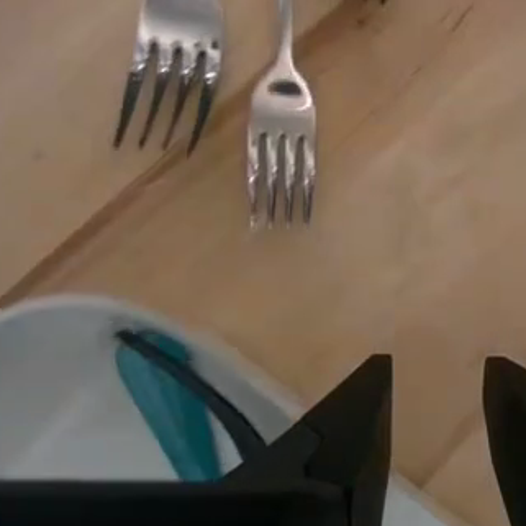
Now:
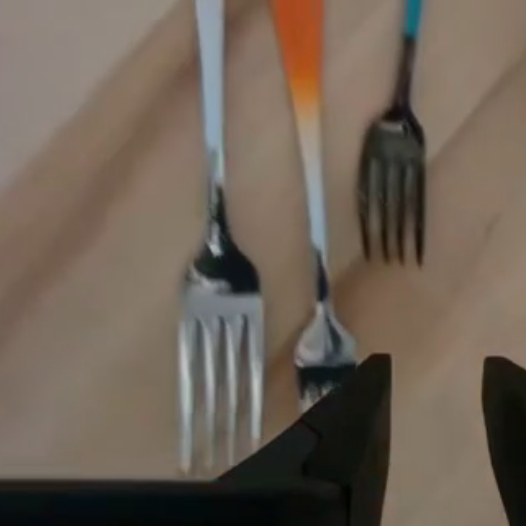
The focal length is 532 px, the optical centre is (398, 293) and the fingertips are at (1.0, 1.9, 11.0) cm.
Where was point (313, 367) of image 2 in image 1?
[268, 112]
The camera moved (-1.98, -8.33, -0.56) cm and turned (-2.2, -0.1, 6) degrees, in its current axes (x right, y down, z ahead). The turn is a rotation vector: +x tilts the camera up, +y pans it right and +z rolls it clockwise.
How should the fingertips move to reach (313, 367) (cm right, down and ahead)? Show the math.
In image 1: (268, 112)
Lens distortion: small
With the camera's turn undone = (268, 112) rotated by (2.2, 0.1, -6) degrees = (248, 104)
Disparity in y = 104 - 367 = -263 px
Pixels from centre = 104 - 293 = -189 px
Depth = (focal length · move down - pixels from centre · move ahead) / disparity = (532 · (-8.33) - (-189) · (-0.56)) / (-263) = (-4431.56 - 105.84) / (-263) = -4537.4 / (-263) = 17.3 cm
Right of the camera = (x - centre x) · depth / focal length = (313 - 398) · 17.3 / 532 = -2.8 cm
Down from the camera = (y - centre y) · depth / focal length = (367 - 293) · 17.3 / 532 = 2.4 cm
From the fingertips = (right, down, depth) - fingertips = (-2.8, 2.4, 17.3) - (1.0, 1.9, 11.0) = (-3.8, 0.5, 6.3) cm
Between the fingers? no
